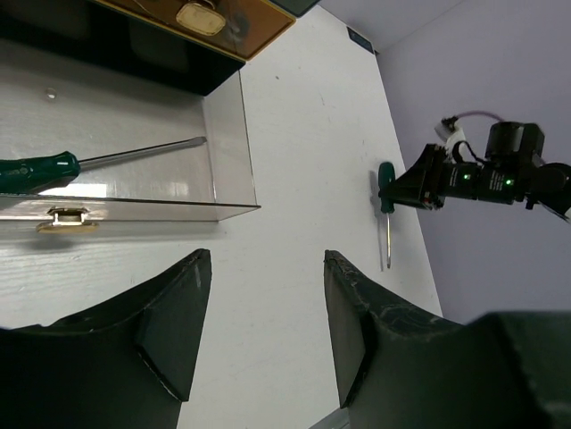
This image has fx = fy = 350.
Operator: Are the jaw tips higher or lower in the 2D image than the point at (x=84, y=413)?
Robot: The jaw tips are higher in the 2D image.
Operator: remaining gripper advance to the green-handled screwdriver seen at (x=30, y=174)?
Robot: 4.1 in more.
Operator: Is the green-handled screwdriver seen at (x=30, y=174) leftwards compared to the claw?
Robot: yes
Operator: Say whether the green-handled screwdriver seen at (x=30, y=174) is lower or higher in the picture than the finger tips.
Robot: In the picture, the green-handled screwdriver seen at (x=30, y=174) appears higher than the finger tips.
